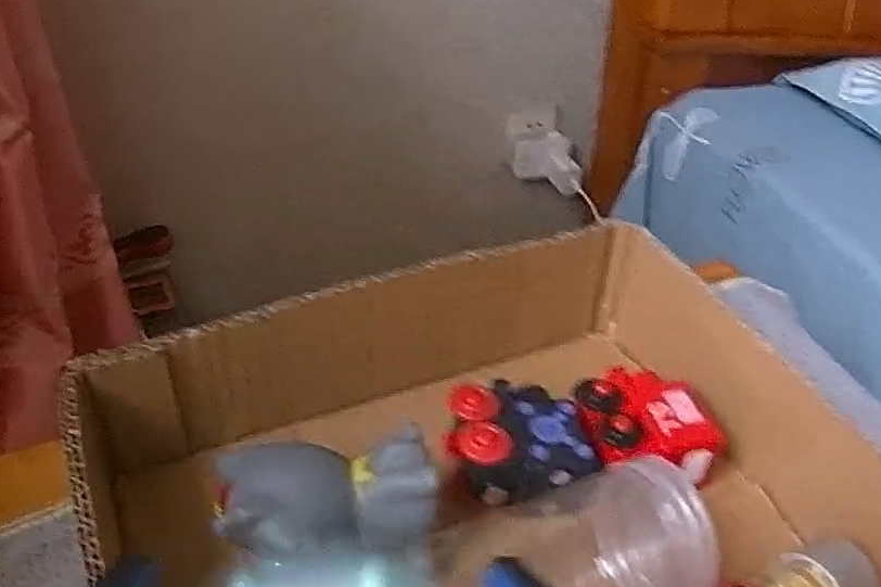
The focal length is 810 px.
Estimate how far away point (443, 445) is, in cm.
32.9
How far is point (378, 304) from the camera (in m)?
0.319
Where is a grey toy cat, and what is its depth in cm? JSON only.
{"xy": [291, 500], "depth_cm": 25.4}
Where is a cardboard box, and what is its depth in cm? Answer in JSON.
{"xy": [345, 362], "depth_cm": 33.1}
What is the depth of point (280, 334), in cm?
31.0
